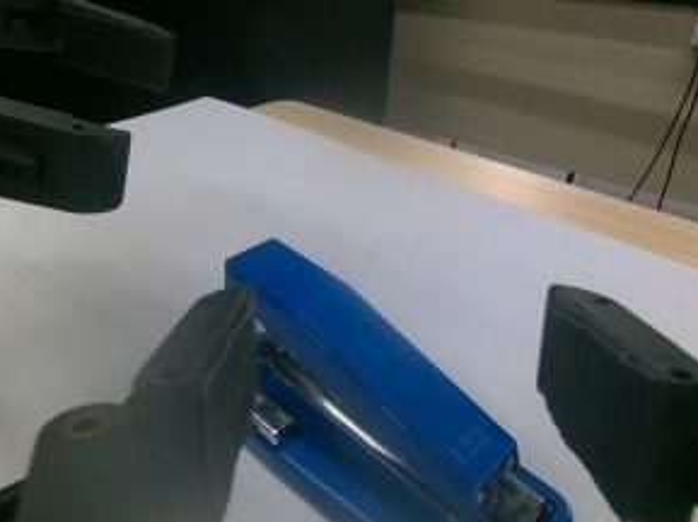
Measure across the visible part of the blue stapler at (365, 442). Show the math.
Actual span ≈ 5.9 cm
Endpoints: (312, 501), (434, 367)
Span in the image = sqrt((434 - 312)^2 + (501 - 367)^2) = 181 px
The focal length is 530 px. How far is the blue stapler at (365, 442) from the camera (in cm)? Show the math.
Distance from the camera = focal length * actual span / span in the image = 530 * 5.9 / 181 = 17.3 cm
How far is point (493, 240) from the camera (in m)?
0.302
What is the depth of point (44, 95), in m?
0.725
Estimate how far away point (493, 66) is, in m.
1.387
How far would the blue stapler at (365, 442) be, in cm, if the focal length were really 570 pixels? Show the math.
Distance from the camera = focal length * actual span / span in the image = 570 * 5.9 / 181 = 18.6 cm
